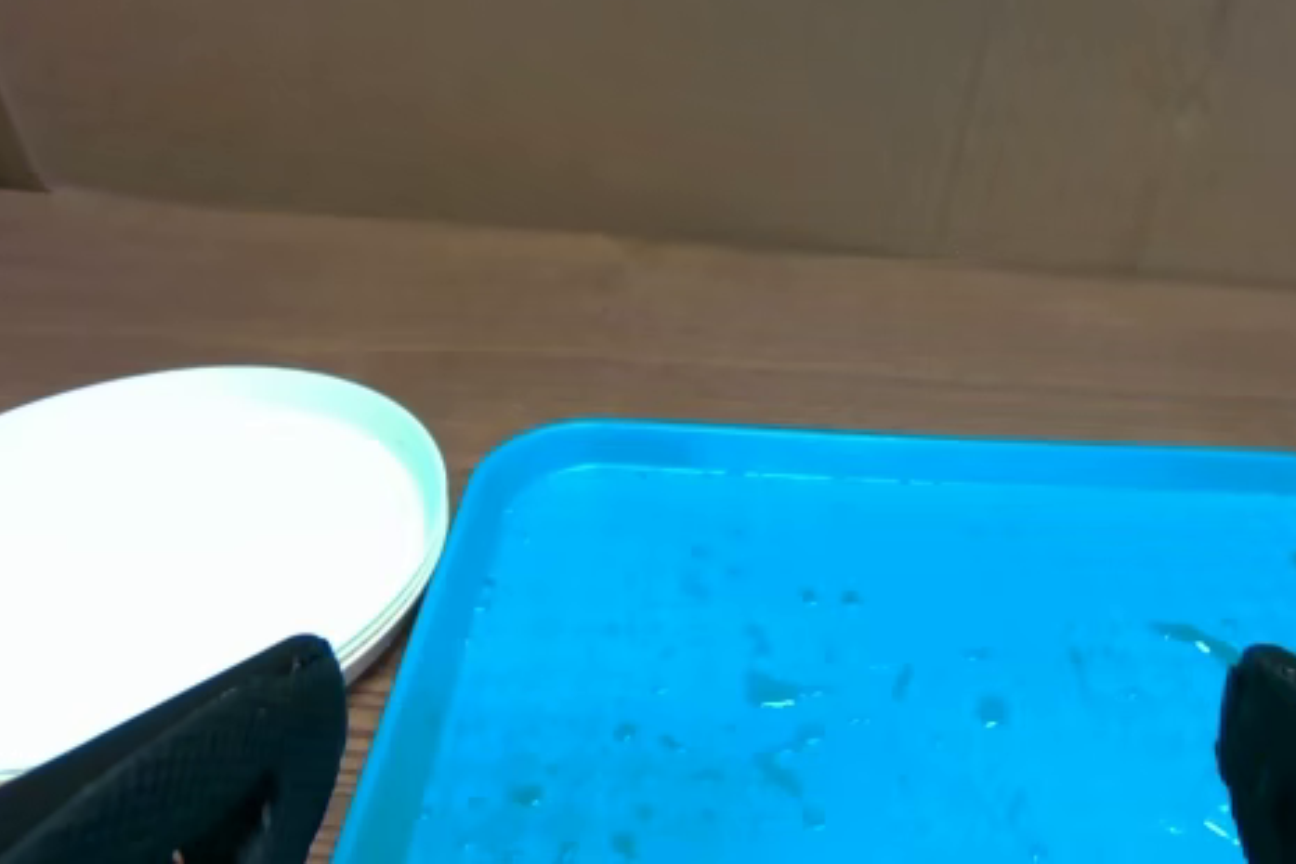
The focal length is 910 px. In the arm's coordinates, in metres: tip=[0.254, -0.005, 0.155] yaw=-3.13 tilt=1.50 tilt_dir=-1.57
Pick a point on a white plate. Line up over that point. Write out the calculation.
White plate: pixel (176, 517)
Where the gripper would land: below the picture
Gap right in the picture ≈ -0.204 m
Gap up in the picture ≈ 0.190 m
Picture right, in the arm's axes = (cos(yaw), sin(yaw)) = (cos(-3.13), sin(-3.13)) = (-1.000, -0.012)
Picture up, in the arm's axes = (-sin(yaw), cos(yaw)) = (0.012, -1.000)
Move = gap right × picture right + gap up × picture up = -0.204 × (-1.000, -0.012) + 0.190 × (0.012, -1.000) = (0.206, -0.188) m
Target = tip + move = (0.254, -0.005) + (0.206, -0.188) = (0.460, -0.193) m
Length of the move = √(0.206² + (-0.188)²) = 0.279 m
Lined up already (within 0.02 m)? 0.279 ≥ 0.02, so no
